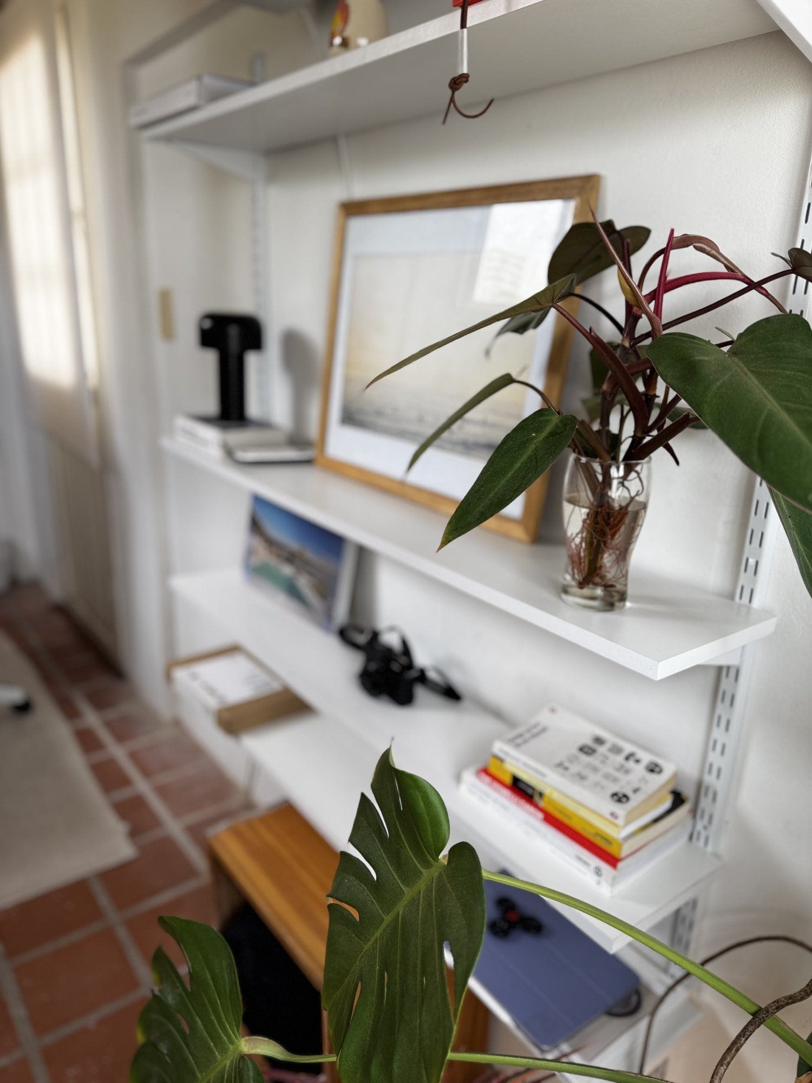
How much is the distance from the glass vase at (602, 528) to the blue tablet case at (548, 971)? 1.8 ft.
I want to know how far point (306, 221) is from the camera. 5.4 ft.
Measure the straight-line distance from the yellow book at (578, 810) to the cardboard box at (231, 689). 2.5 ft.
